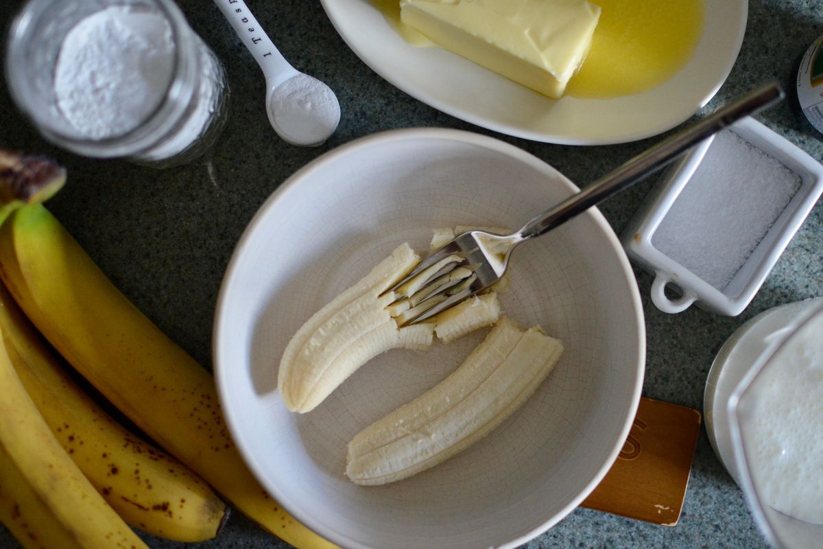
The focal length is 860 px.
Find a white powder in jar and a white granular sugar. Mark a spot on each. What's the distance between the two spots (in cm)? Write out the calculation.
White powder in jar: pixel (114, 70), depth ≈ 32.1 cm
White granular sugar: pixel (725, 209), depth ≈ 37.1 cm
Gap across the image ≈ 25.1 cm
Depth gap = 37.1 - 32.1 = 5.0 cm
Total distance = √(gap across the image² + depth gap²) = √(25.1² + 5.0²) = 25.6 cm
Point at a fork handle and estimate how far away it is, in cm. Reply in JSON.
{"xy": [651, 158], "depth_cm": 31.2}
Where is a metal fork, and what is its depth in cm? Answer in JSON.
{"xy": [498, 247], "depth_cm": 35.7}
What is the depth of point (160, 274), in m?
0.380
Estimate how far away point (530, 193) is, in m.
0.360
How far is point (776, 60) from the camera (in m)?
0.387
